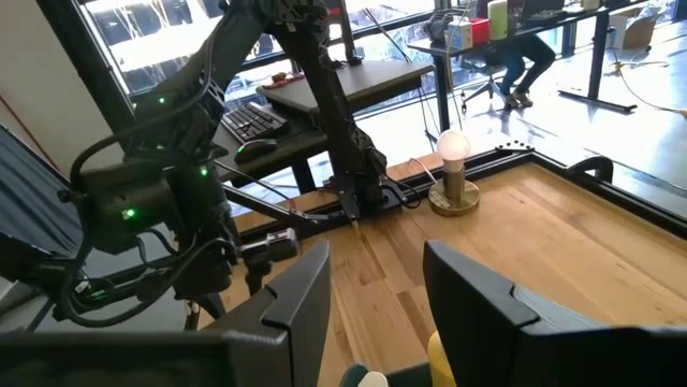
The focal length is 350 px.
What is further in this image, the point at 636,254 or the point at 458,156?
the point at 458,156

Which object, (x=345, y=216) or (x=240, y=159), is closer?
(x=345, y=216)

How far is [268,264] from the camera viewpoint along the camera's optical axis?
402 millimetres

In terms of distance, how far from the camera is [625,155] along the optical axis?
216.0cm

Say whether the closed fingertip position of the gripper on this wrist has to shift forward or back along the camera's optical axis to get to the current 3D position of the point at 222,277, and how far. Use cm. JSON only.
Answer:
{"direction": "forward", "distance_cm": 23.4}

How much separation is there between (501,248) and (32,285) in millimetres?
800

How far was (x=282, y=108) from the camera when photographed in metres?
1.194

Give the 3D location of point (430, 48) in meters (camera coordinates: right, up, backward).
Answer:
(0.571, 1.029, -2.472)

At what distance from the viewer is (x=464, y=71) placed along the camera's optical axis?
3.517 meters

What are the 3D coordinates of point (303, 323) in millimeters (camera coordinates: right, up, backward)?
(-9, -24, -66)

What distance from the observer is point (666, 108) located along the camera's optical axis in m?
2.511

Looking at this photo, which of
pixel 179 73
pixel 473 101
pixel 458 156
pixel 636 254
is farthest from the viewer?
pixel 473 101

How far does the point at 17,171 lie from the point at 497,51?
3712 mm

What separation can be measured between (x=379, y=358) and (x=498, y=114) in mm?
3140

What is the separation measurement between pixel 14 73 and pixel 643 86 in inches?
204.25

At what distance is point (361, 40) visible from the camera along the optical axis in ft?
11.167

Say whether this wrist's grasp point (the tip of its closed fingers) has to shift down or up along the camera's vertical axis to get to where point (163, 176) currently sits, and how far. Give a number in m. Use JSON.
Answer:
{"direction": "up", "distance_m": 0.035}

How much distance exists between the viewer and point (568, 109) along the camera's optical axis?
2905 millimetres

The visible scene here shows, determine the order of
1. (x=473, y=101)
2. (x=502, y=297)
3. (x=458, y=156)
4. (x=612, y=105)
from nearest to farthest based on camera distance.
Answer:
(x=502, y=297) < (x=458, y=156) < (x=612, y=105) < (x=473, y=101)

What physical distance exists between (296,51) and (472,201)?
0.409 m

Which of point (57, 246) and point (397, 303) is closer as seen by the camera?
point (397, 303)

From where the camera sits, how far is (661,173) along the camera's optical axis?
192.8 cm

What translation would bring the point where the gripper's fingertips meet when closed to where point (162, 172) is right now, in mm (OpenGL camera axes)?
(-192, 39, -224)

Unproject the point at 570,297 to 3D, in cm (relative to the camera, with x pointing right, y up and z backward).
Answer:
(28.8, -13.6, -45.3)

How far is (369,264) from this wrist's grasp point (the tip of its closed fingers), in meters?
0.496

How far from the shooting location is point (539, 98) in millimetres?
3249

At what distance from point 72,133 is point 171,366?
3969 millimetres
